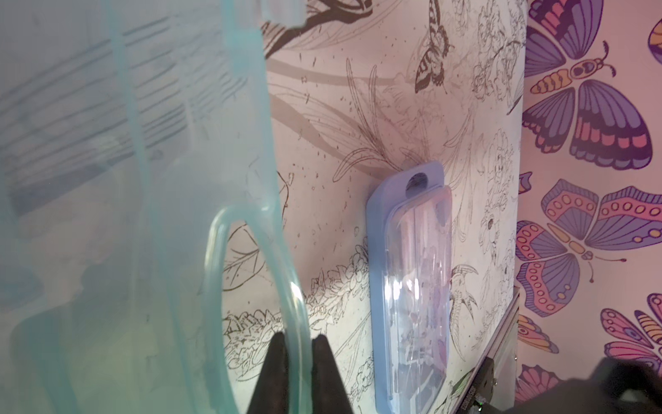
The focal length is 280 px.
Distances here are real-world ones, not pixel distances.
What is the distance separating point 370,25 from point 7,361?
9.08 inches

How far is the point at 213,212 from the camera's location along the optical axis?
122 mm

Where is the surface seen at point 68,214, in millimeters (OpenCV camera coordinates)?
(-86, 2, 84)

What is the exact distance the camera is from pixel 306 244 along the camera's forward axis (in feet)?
0.549

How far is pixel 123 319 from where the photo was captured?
101 millimetres

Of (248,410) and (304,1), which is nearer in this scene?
(248,410)

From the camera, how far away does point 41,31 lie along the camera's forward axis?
0.241 ft

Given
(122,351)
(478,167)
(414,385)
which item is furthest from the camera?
(478,167)

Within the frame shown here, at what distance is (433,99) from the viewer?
0.880ft

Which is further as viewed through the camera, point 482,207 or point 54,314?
point 482,207

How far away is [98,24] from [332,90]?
0.116 m

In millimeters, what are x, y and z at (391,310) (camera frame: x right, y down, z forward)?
(43, 70, 220)

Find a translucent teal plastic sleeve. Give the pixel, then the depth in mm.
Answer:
[86,161], 86 mm

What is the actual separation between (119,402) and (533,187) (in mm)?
669

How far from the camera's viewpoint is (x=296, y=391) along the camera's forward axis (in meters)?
0.087

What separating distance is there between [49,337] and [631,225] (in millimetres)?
713

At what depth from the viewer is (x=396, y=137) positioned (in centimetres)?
22.9

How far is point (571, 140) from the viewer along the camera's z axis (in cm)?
52.4
